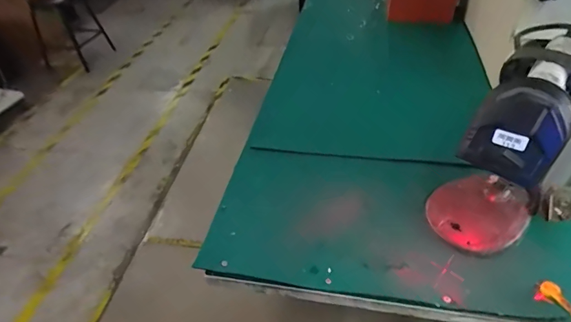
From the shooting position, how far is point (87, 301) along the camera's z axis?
52.49 inches

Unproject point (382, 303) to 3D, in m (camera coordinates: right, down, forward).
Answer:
(0.105, 0.154, 0.408)

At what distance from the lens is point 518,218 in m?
0.451

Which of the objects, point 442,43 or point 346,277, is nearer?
point 346,277

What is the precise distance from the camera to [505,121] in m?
0.318

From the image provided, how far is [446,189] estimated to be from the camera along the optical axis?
1.622 feet

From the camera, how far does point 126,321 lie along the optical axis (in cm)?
131.0

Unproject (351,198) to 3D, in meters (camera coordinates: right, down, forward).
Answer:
(0.090, 0.052, 0.518)

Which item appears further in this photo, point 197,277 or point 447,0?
point 197,277

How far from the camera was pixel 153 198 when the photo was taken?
61.45 inches

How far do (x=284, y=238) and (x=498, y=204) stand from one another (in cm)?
27.3

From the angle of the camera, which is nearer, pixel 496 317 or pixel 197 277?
pixel 496 317

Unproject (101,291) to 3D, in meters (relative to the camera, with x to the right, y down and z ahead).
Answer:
(-0.655, 0.462, 1.340)

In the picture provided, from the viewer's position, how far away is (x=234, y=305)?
1406 millimetres

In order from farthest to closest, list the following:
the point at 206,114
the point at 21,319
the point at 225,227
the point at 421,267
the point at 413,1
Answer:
the point at 206,114
the point at 21,319
the point at 413,1
the point at 225,227
the point at 421,267

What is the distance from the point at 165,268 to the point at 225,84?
1212mm

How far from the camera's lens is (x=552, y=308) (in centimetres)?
38.3

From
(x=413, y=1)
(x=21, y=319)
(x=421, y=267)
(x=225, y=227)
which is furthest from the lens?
(x=21, y=319)

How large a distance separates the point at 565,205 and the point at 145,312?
129.8cm

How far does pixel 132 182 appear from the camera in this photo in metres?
1.598

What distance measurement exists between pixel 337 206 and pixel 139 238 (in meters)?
1.133

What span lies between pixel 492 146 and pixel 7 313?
5.295ft

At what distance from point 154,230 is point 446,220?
125.0cm
